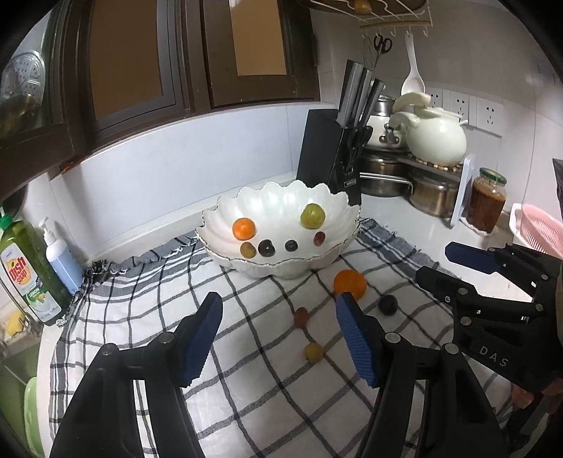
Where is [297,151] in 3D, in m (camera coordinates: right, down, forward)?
(0.052, -0.244, 0.563)

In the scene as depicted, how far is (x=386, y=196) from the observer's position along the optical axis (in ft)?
1.757

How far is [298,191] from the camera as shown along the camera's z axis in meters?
0.474

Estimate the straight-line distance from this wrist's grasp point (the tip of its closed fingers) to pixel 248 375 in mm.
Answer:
143

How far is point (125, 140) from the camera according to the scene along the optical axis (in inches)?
12.66

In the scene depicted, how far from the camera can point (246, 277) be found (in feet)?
1.118

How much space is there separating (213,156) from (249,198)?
0.413ft

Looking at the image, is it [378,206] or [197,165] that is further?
[378,206]

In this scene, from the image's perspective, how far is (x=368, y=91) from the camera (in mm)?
317

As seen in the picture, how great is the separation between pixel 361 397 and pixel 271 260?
0.248 m

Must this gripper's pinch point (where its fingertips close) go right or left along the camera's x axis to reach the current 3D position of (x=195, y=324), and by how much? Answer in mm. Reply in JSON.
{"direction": "left", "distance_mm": 37}

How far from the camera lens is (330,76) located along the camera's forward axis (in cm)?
51.3

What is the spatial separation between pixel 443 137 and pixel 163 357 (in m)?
0.523

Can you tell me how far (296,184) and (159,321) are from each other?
0.388 meters

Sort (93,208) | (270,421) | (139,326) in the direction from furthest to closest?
1. (93,208)
2. (139,326)
3. (270,421)

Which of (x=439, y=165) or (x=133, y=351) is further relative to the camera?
(x=439, y=165)

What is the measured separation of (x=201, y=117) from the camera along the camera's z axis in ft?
1.270

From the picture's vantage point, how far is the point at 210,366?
8.47 inches

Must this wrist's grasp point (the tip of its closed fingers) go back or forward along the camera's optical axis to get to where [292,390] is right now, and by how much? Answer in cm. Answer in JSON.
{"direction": "forward", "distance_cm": 5.6}

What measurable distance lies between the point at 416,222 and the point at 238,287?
409mm

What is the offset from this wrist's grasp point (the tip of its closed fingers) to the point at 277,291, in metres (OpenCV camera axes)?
(-0.002, 0.041, 0.180)

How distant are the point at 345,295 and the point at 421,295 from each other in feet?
0.774

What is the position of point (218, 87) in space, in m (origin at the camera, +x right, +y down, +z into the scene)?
(-0.148, -0.371, 0.419)

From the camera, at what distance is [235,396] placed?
184 millimetres

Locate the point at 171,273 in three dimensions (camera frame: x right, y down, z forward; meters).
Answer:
(-0.198, 0.063, 0.360)

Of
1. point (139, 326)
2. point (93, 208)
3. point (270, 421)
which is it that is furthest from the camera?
point (93, 208)

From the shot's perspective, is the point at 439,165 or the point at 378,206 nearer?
the point at 439,165
